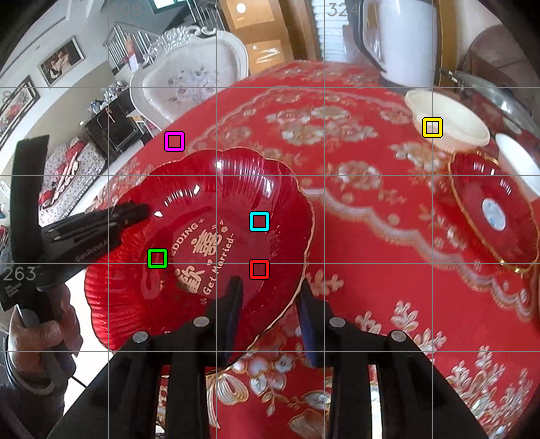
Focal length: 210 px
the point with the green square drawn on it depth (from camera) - 19 cm
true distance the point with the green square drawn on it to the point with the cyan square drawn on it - 11 cm
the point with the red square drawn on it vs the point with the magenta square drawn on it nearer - The point with the red square drawn on it
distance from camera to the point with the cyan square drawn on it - 17 cm
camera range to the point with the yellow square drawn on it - 17 cm
